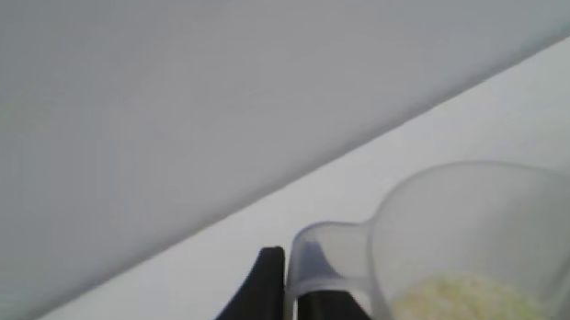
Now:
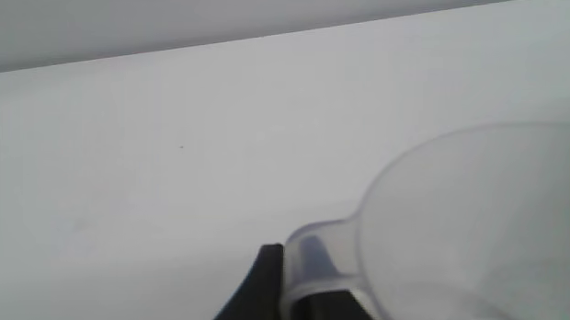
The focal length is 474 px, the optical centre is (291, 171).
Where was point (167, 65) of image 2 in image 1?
[93, 317]
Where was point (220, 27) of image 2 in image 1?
[136, 253]
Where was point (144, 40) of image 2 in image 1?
[63, 295]
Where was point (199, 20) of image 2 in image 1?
[114, 256]
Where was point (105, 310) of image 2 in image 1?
out of view
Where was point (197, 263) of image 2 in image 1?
out of view
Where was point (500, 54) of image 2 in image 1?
[395, 200]
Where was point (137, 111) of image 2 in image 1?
out of view
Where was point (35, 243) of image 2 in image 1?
out of view
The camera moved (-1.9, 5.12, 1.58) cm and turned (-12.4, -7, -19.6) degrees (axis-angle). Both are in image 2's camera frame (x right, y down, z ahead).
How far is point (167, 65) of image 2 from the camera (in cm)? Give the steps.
Same point in image 1: (93, 317)
Lens distortion: small
Without the rotation = (93, 317) rotated by (12.4, 7, 19.6) degrees = (144, 149)
Parallax in y = 149 − 65 = 84 px
Pixels from centre = 149 − 171 = -22 px
Depth = (focal length × move down − pixels from centre × move ahead) ÷ parallax = (474 × 5.12 − (-22) × 1.58) ÷ 84 = (2426.88 − (-34.76)) ÷ 84 = 2461.64 ÷ 84 = 29.3 cm
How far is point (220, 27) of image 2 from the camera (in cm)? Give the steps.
Same point in image 1: (136, 253)
Lens distortion: small
Without the rotation = (136, 253) rotated by (12.4, 7, 19.6) degrees = (197, 105)
Parallax in y = 105 − 27 = 78 px
Pixels from centre = 105 − 171 = -66 px
Depth = (focal length × move down − pixels from centre × move ahead) ÷ parallax = (474 × 5.12 − (-66) × 1.58) ÷ 78 = (2426.88 − (-104.28)) ÷ 78 = 2531.16 ÷ 78 = 32.5 cm
